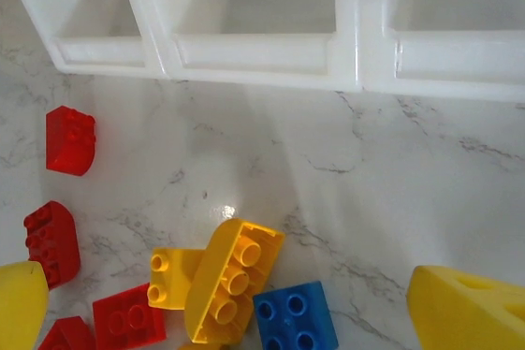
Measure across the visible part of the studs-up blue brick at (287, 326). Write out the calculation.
Real span ≈ 3.5 cm
Opposite edges: (260, 332), (330, 317)
Span in pixels = √((330 - 260)² + (332 - 317)²) = 72 px
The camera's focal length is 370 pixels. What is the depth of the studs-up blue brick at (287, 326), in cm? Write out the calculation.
Distance = focal length · real span / span in pixels = 370 · 3.5 / 72 = 18.0 cm
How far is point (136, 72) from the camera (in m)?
0.253
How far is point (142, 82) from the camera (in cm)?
29.2
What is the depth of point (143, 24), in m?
0.220
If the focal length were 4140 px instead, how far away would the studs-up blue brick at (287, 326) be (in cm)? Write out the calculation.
Distance = focal length · real span / span in pixels = 4140 · 3.5 / 72 = 201.2 cm
